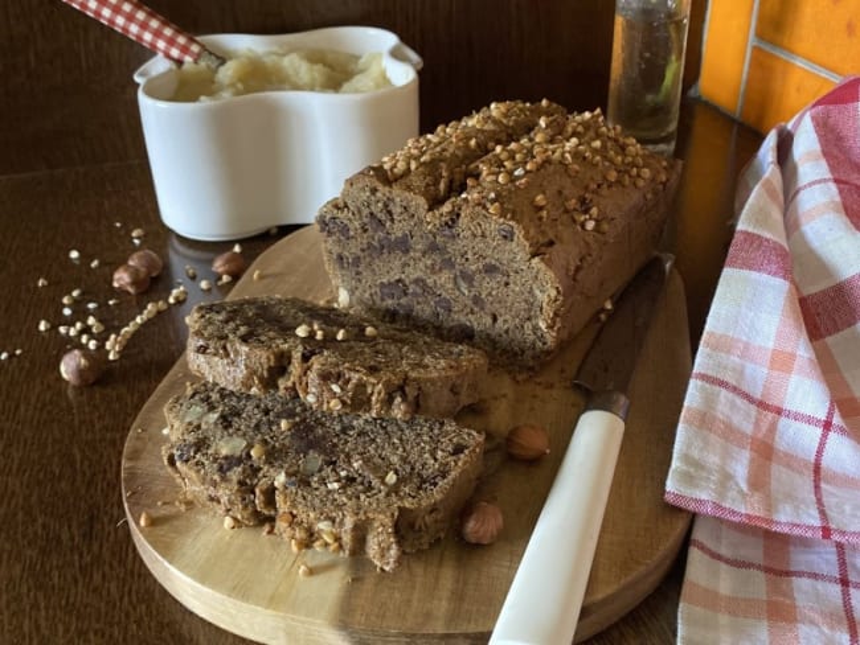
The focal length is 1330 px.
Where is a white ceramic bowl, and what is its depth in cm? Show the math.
Position in the image: (271, 138)
Endpoints: (152, 177), (417, 85)
Span in the image = √((417 - 152)² + (177 - 85)²) = 281 px
Actual span ≈ 12.7 cm
Depth = focal length · actual span / span in the image = 1330 · 12.7 / 281 = 60.1 cm
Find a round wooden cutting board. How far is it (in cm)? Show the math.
Position in the image: (447, 569)
Endpoints: (138, 549), (666, 465)
Span in the image = √((666 - 138)² + (549 - 465)²) = 535 px
Actual span ≈ 17.9 cm
Depth = focal length · actual span / span in the image = 1330 · 17.9 / 535 = 44.5 cm
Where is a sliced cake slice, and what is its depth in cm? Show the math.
Position in the image: (322, 469)
Endpoints: (168, 443), (467, 498)
Span in the image = √((467 - 168)² + (498 - 443)²) = 304 px
Actual span ≈ 10.4 cm
Depth = focal length · actual span / span in the image = 1330 · 10.4 / 304 = 45.5 cm
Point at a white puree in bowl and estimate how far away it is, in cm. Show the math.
Position in the image: (283, 73)
Endpoints: (177, 83), (384, 68)
Span in the image = √((384 - 177)² + (83 - 68)²) = 208 px
Actual span ≈ 9.5 cm
Depth = focal length · actual span / span in the image = 1330 · 9.5 / 208 = 60.7 cm
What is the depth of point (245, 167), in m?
0.60
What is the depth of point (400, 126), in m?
0.60
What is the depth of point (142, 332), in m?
0.56
